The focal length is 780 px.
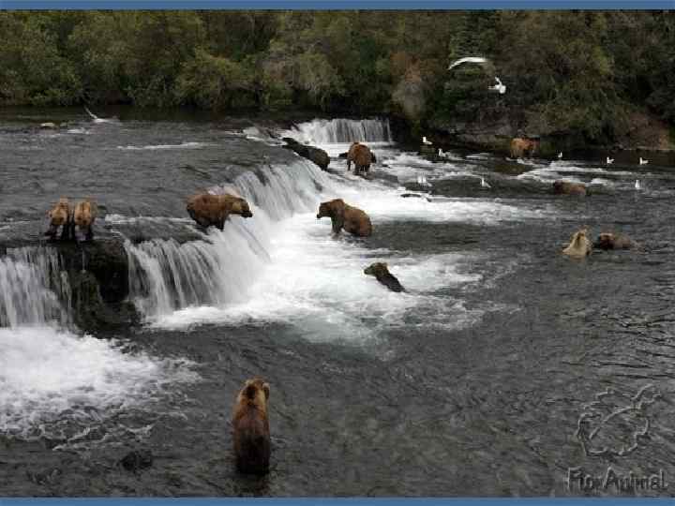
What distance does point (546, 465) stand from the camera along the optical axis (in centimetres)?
864

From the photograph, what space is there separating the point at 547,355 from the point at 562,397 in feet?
4.91

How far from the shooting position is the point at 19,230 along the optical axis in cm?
1334

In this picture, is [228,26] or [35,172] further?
[228,26]

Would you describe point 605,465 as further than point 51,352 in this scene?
No

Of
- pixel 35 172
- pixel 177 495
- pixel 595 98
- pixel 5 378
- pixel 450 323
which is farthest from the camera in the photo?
pixel 595 98

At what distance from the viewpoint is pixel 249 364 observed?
11102mm

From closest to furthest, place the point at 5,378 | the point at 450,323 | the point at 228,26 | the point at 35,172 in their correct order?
the point at 5,378
the point at 450,323
the point at 35,172
the point at 228,26

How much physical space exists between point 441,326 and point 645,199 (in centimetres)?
1497

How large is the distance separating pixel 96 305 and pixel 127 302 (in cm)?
62

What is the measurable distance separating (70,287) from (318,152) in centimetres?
1596

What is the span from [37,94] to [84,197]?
1224 inches

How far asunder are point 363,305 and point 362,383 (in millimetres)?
3235

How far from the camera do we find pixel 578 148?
3734cm

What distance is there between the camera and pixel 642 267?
16781mm

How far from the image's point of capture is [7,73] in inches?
1758

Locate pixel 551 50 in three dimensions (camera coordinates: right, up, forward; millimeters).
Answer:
(10255, 9717, 37344)

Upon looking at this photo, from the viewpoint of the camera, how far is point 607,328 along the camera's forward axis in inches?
513

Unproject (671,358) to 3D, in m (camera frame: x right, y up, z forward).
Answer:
(5.09, -1.61, 11.89)

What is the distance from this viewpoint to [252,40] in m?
52.3

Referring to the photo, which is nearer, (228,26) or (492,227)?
(492,227)

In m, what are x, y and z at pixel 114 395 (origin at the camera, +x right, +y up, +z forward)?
(-2.81, -1.80, 9.84)

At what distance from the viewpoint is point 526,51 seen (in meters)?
37.9
